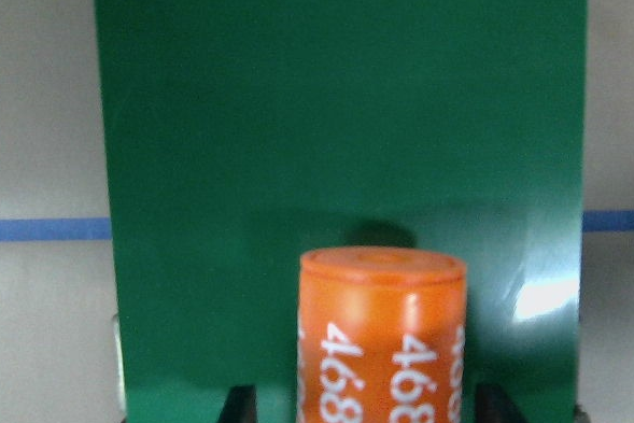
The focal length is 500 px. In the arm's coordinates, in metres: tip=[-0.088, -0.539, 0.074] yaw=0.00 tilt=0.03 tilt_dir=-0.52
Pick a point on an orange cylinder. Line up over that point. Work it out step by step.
Orange cylinder: at (382, 363)
Where the gripper would land: (369, 402)
Error right in the image ≈ 0.000 m
Error up in the image ≈ 0.027 m
Image right, in the arm's axes = (cos(yaw), sin(yaw)) = (cos(0.00), sin(0.00)) = (1.000, 0.000)
Image up, in the arm's axes = (-sin(yaw), cos(yaw)) = (0.000, 1.000)
Move = error right × image right + error up × image up = 0.000 × (1.000, 0.000) + 0.027 × (0.000, 1.000) = (0.000, 0.027) m
Target = tip + move = (-0.088, -0.539) + (0.000, 0.027) = (-0.088, -0.512) m
Length of the move = √(0.000² + 0.027²) = 0.027 m
Lined up already (within 0.02 m)? 0.027 ≥ 0.02, so no
